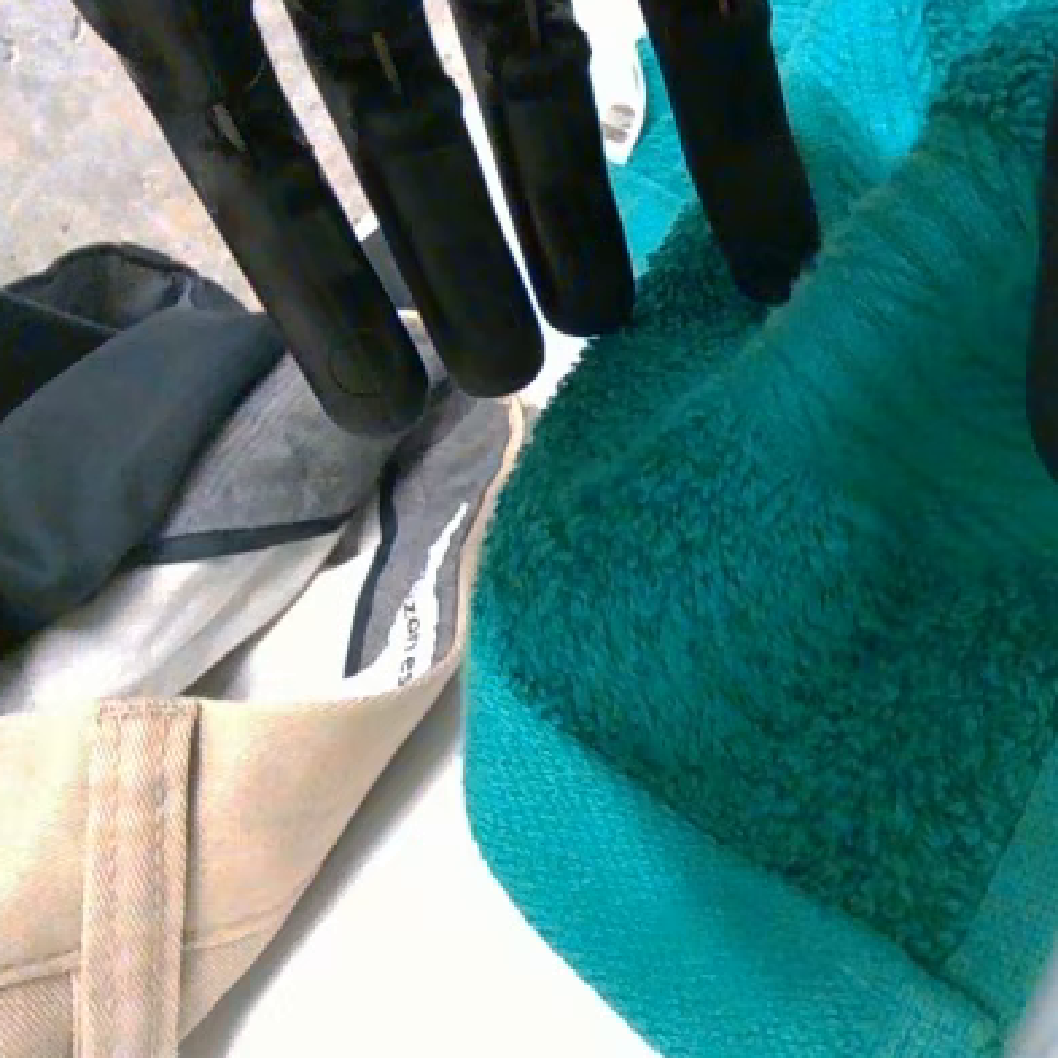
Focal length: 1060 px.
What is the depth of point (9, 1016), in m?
0.138
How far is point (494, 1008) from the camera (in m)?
0.140
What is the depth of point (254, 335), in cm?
22.0
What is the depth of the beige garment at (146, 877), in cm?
14.7
